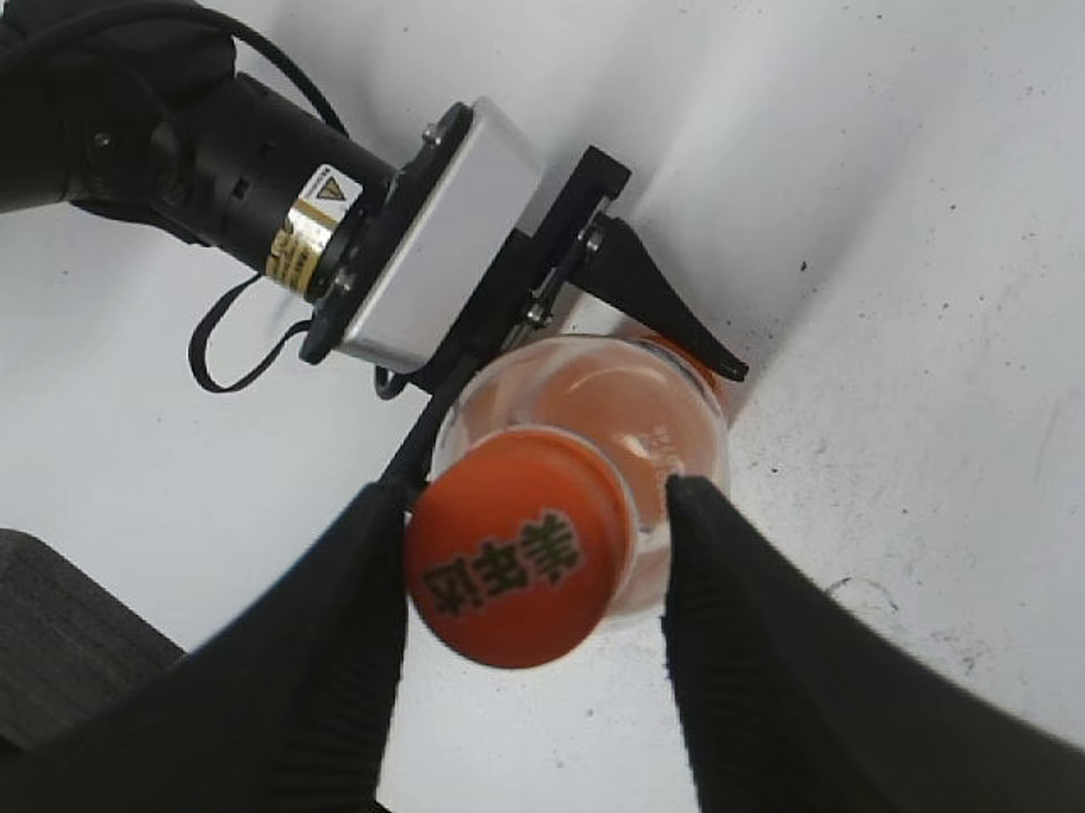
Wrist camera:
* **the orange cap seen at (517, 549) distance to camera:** 10 cm
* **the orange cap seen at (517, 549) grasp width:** 3 cm
